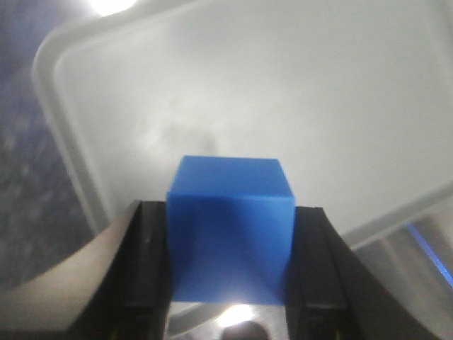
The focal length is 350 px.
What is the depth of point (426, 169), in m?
0.30
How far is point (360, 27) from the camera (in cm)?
29.3
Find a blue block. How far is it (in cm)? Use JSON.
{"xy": [231, 207], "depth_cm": 9.7}
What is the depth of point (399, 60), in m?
0.30
